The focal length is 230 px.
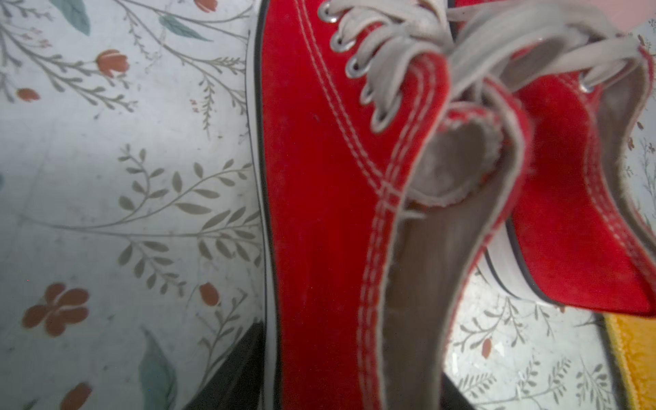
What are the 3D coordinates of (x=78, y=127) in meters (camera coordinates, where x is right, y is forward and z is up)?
(-0.099, 0.091, 0.029)

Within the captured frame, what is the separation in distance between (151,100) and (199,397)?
4.29 inches

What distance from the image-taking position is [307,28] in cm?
8.6

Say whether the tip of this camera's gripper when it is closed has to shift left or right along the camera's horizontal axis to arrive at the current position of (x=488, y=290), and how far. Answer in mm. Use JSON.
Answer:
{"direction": "right", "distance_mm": 102}

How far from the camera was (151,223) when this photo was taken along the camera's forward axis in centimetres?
9.4

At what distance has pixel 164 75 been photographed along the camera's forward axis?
0.345ft

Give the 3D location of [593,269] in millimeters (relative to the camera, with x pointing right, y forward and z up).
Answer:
(115, 99, -26)

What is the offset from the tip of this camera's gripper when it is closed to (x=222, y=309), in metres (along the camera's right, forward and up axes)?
(-0.044, 0.002, 0.009)

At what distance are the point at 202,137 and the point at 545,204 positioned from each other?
16.4 centimetres

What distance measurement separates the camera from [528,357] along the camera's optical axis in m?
0.15

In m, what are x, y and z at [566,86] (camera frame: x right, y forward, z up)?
(0.106, 0.102, 0.049)

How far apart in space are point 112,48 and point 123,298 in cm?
9.9

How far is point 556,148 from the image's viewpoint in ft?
0.34

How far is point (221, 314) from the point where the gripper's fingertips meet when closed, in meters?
0.04

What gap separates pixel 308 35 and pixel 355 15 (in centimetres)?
1.8

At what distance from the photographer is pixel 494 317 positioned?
14.3 centimetres

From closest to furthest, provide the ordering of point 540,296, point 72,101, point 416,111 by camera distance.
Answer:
point 416,111
point 72,101
point 540,296

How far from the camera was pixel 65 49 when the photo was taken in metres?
0.09

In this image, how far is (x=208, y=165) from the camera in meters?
0.10

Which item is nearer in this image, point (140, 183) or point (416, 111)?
point (416, 111)

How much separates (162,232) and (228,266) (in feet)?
0.10

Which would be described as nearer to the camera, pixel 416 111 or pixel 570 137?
pixel 416 111

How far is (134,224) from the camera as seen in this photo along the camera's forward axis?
0.09 metres

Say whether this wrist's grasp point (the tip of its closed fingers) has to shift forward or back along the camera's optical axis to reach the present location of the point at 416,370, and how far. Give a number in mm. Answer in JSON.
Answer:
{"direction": "back", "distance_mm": 38}

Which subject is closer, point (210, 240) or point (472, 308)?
point (210, 240)

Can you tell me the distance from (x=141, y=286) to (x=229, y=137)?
6.8 centimetres

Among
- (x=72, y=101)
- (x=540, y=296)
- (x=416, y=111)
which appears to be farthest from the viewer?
(x=540, y=296)
